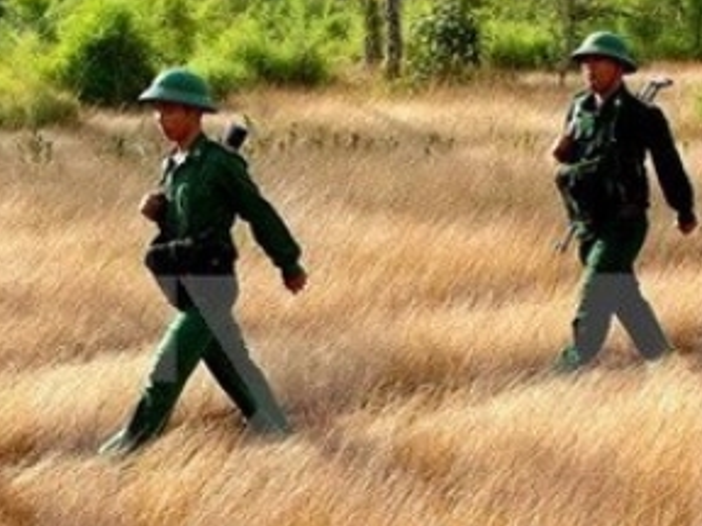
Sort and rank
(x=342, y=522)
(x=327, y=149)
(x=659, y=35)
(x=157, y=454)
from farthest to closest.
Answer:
1. (x=659, y=35)
2. (x=327, y=149)
3. (x=157, y=454)
4. (x=342, y=522)

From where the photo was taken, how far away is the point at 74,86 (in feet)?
68.3

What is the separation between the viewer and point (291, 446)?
551 centimetres

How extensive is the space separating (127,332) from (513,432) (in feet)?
10.5

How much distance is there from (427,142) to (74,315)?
23.8 ft

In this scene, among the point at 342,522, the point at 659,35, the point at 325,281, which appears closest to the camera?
the point at 342,522

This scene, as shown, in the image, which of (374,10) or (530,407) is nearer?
(530,407)

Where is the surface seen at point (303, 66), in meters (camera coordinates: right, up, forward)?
(-0.78, 3.21, 23.70)

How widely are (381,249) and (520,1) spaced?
17692 millimetres

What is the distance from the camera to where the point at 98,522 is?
4.71m

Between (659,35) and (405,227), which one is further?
(659,35)

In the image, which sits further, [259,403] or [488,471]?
[259,403]

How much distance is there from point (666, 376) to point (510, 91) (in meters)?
14.5

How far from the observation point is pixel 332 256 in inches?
377

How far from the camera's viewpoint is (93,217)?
10.9m

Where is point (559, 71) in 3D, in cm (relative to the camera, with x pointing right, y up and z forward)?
(345, 317, 2371)

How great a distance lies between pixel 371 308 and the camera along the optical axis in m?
8.57

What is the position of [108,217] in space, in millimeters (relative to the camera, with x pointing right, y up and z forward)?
(-1799, 341, 10946)

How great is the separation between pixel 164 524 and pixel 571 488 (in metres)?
1.32

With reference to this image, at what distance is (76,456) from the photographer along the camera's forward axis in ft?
19.6

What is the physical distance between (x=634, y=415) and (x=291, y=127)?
1143 centimetres

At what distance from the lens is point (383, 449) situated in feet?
18.0

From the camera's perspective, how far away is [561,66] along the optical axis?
2412 centimetres
